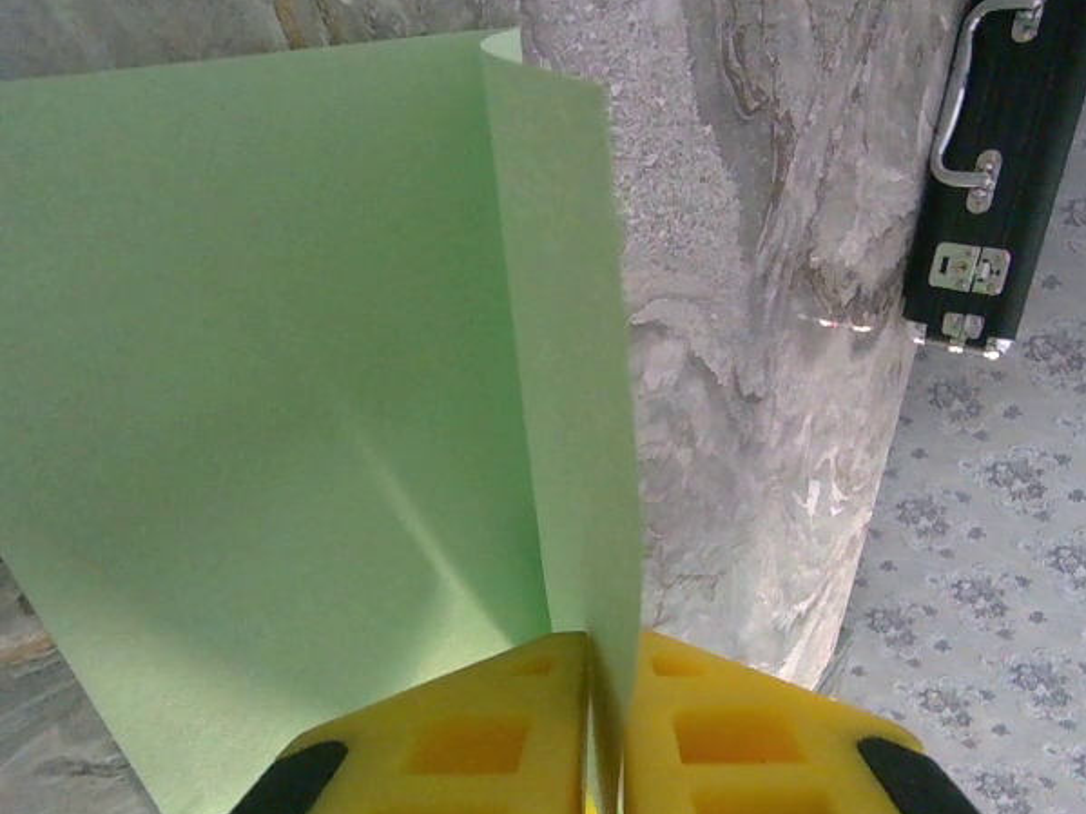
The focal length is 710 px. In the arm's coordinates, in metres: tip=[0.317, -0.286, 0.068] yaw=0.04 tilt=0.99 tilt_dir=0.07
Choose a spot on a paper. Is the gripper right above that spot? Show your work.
Paper: at (274, 421)
Spot straight below the gripper: (339, 541)
Error right in the image ≈ -0.007 m
Error up in the image ≈ 0.024 m
Image right, in the arm's axes = (cos(yaw), sin(yaw)) = (cos(0.04), sin(0.04)) = (0.999, 0.040)
Image up, in the arm's axes = (-sin(yaw), cos(yaw)) = (-0.040, 0.999)
Move = error right × image right + error up × image up = -0.007 × (0.999, 0.040) + 0.024 × (-0.040, 0.999) = (-0.008, 0.024) m
Goal = tip + move = (0.317, -0.286) + (-0.008, 0.024) = (0.309, -0.262) m
Distance to move = √((-0.008)² + 0.024²) = 0.025 m
Lined up (within 0.02 m)? 0.025 ≥ 0.02, so no
